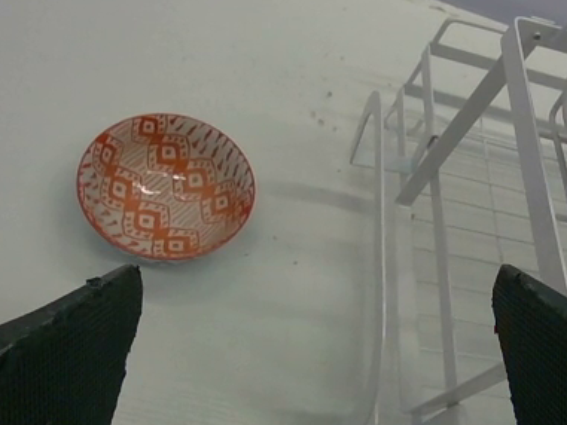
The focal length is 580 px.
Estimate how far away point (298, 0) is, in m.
0.614
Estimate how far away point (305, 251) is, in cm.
46.2
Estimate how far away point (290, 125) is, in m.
0.524
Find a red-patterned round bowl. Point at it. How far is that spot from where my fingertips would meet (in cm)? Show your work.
Where the fingertips would meet: at (310, 307), depth ≈ 14.8 cm
Red-patterned round bowl: at (165, 190), depth ≈ 44.0 cm
Forward = object depth − fingertip depth = 44.0 − 14.8 = 29.2 cm
Right of the fingertips ≈ -12.6 cm
Down from the fingertips ≈ -4.0 cm
Total distance = √(forward² + right² + down²) = √(29.2² + (-12.6)² + (-4.0)²) = 32.1 cm
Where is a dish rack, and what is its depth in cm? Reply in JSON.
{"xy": [476, 192], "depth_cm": 55.1}
